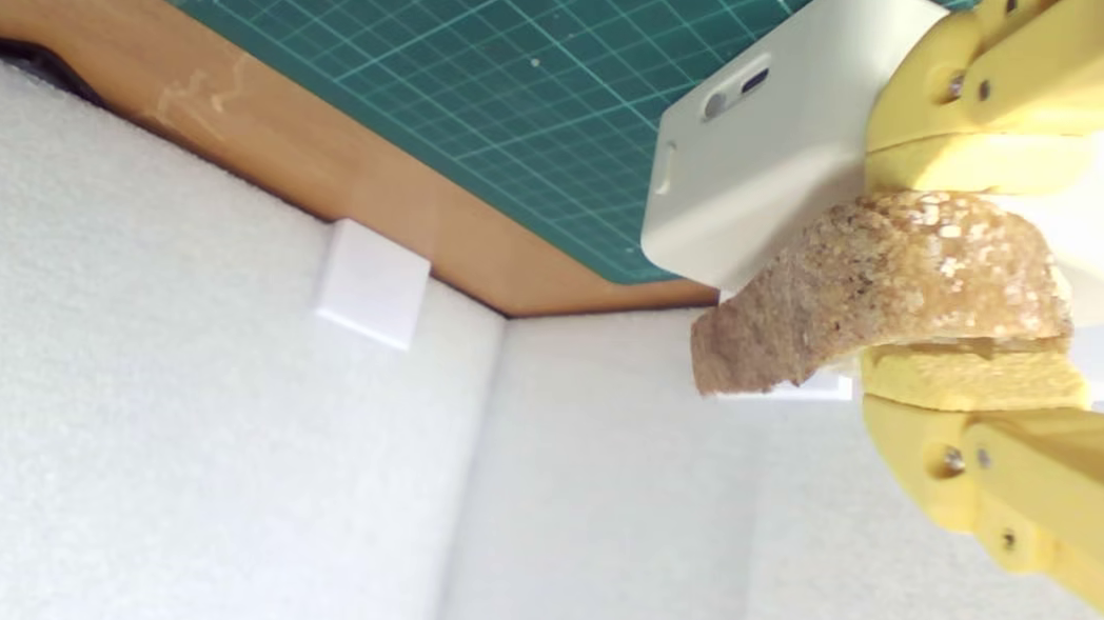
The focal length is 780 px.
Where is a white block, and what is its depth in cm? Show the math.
Pixel: (371, 291)
Opposite edges: (357, 329), (387, 239)
Size in the image = sqrt((387 - 357)^2 + (329 - 239)^2) = 95 px
Actual size ≈ 6.3 cm
Depth = focal length * actual size / size in the image = 780 * 6.3 / 95 = 51.7 cm
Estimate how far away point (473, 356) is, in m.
0.571
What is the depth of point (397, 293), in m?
0.520
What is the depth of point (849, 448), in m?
0.392
